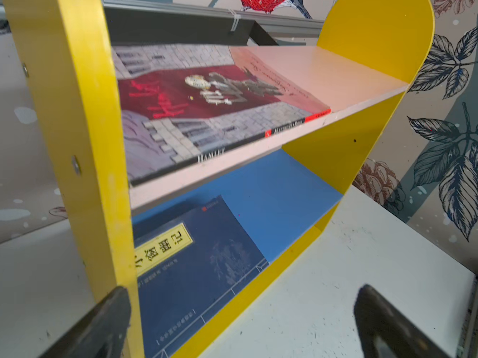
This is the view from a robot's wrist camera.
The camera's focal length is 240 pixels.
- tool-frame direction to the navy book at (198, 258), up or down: Down.
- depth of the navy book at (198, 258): 13.2 inches.
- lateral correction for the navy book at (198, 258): Left.
